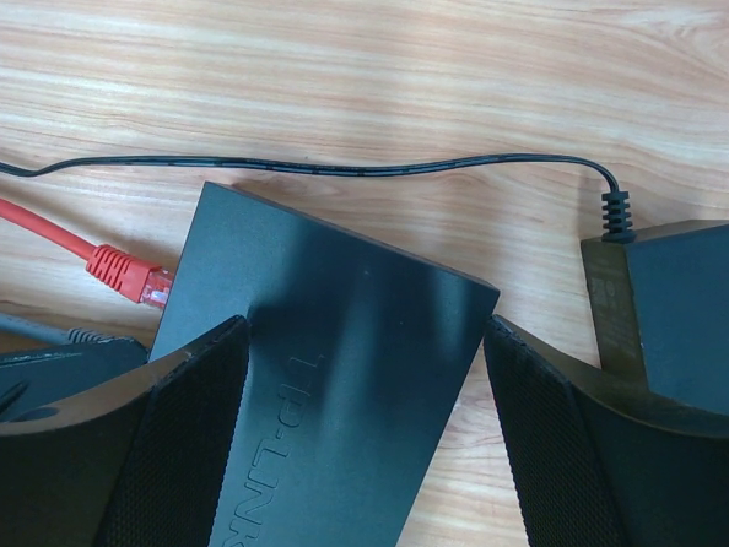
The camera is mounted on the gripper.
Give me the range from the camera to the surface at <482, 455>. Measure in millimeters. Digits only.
180
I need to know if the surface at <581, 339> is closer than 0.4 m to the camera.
yes
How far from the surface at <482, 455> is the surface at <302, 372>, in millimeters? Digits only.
80
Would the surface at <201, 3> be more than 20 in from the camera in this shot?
no
